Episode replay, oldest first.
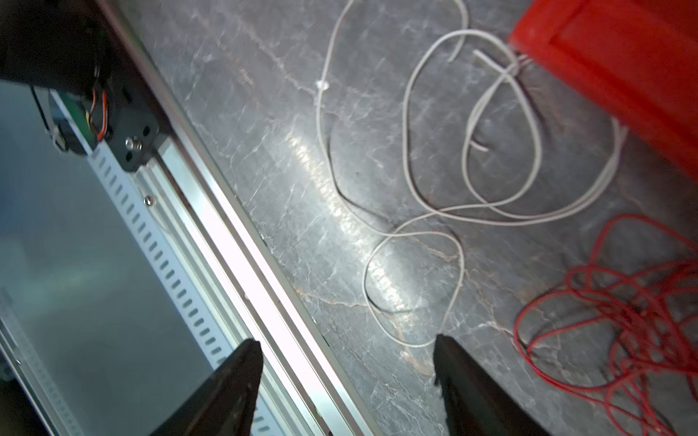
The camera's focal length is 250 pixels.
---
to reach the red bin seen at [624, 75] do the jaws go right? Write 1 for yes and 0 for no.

1

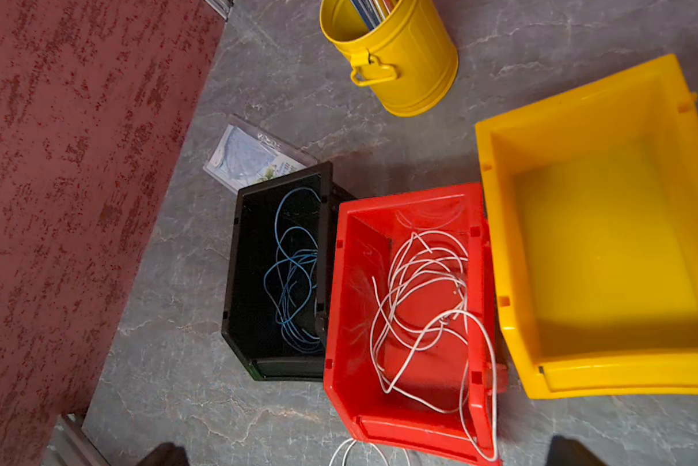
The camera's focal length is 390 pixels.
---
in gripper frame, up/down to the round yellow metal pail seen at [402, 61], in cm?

6.9 up

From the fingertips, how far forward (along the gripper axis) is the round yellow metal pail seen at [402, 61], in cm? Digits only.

31.2

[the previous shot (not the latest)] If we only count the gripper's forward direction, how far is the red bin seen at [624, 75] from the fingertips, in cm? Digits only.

4.9

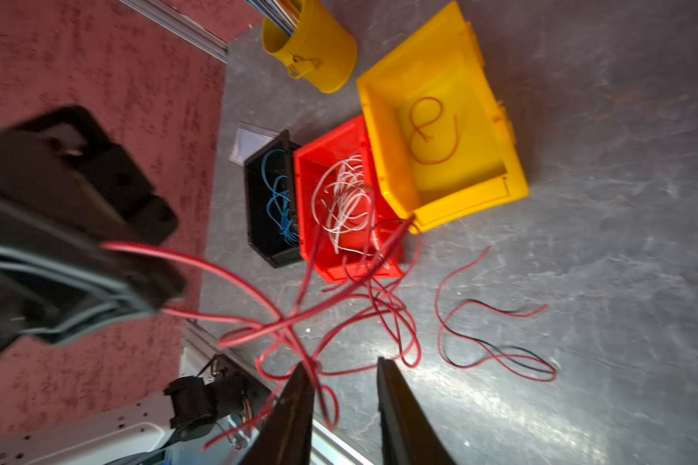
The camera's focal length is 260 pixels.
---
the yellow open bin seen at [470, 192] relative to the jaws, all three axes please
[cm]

12.5 right; 0.1 up; 18.5 forward

